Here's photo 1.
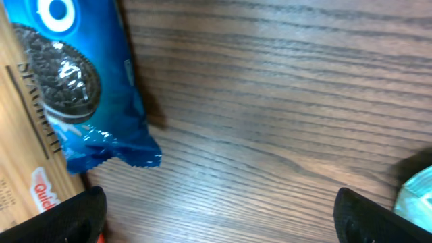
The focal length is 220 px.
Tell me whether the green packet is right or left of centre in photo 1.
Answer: right
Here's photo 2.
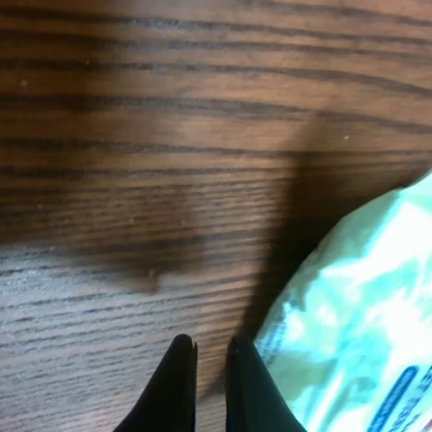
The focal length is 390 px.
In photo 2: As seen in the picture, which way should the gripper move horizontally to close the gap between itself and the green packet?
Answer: right
